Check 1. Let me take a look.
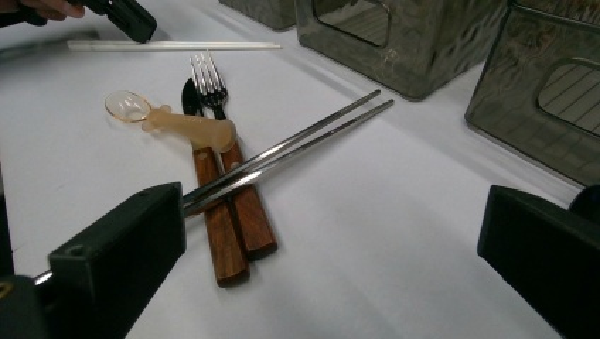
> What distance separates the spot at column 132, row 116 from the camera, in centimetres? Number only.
25
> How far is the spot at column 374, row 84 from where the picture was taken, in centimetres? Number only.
25
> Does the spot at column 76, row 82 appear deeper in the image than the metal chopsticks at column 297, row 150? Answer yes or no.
Yes.
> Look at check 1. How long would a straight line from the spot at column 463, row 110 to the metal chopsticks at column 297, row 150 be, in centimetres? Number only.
12
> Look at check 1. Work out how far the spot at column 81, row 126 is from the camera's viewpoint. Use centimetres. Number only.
25
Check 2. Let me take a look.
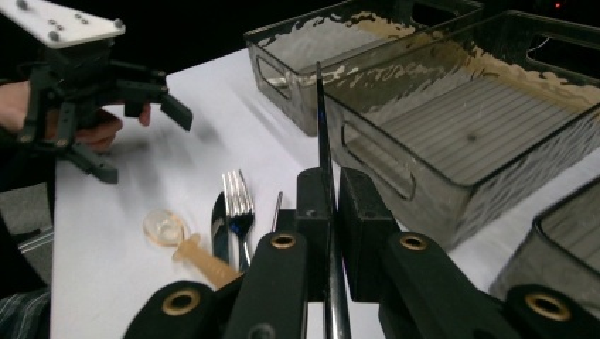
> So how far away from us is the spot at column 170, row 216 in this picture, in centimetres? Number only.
28
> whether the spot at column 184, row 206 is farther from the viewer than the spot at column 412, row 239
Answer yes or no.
Yes.
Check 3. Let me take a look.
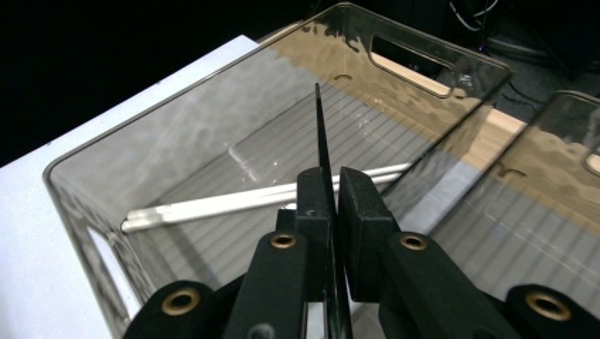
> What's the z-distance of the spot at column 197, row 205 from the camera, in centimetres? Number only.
24
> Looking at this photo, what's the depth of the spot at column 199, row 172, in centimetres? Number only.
26
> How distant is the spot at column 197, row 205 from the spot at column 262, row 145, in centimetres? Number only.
8
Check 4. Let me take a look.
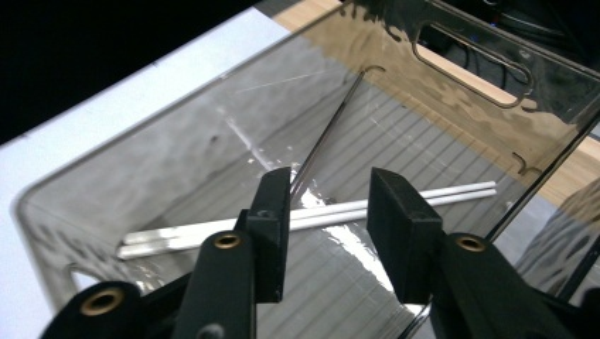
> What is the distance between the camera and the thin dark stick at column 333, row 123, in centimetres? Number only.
24
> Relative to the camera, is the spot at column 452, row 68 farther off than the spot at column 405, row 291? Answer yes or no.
Yes.
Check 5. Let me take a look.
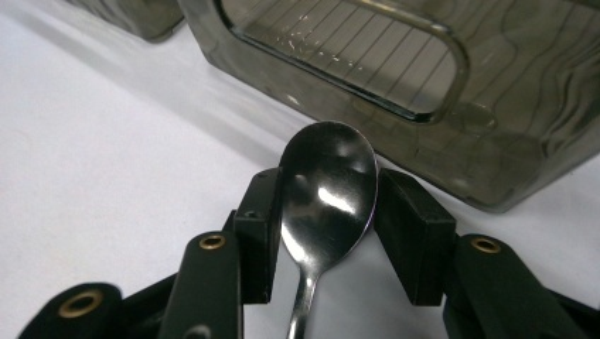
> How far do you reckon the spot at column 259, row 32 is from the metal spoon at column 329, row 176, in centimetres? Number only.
11
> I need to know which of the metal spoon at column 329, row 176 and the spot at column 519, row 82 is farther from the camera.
metal spoon at column 329, row 176
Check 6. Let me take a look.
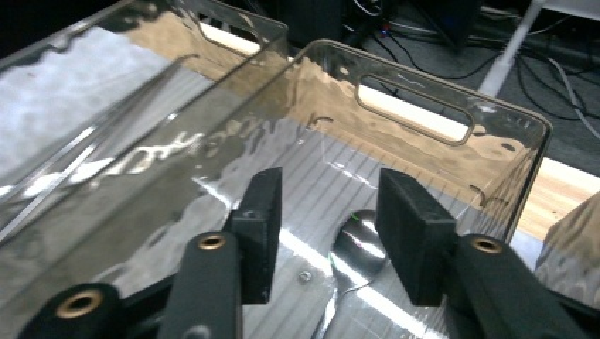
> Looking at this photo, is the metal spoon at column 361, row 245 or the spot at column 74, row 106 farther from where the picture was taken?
spot at column 74, row 106
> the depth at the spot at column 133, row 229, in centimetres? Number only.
16
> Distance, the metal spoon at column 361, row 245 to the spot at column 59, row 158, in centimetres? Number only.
26
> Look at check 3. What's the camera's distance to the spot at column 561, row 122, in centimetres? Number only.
19
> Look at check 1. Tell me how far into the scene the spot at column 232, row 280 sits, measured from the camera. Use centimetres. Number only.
14
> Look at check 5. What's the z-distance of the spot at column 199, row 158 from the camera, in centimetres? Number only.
13
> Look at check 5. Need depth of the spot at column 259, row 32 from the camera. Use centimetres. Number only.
16
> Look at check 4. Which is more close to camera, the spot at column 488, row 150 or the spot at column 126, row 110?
spot at column 488, row 150
